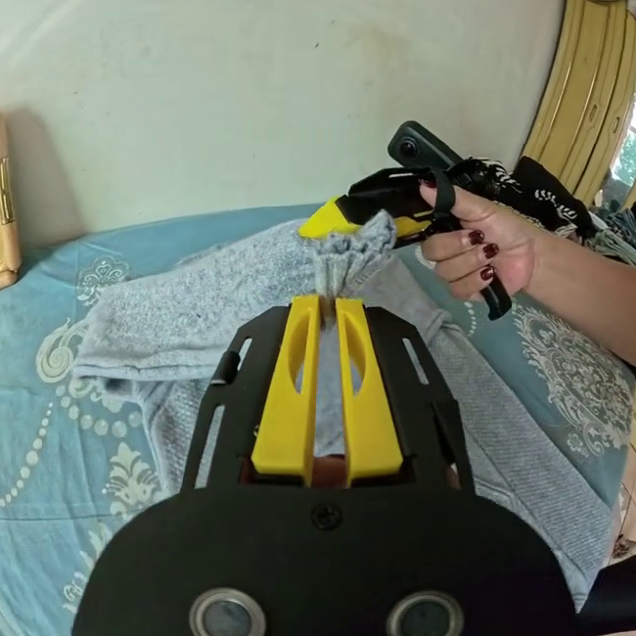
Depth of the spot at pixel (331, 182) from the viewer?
25.2 in
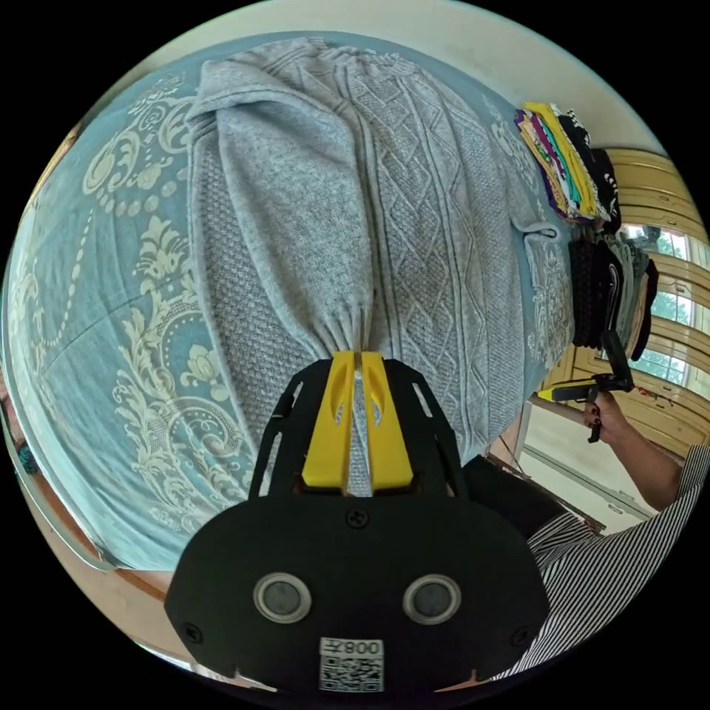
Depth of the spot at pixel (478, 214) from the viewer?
8.1 in
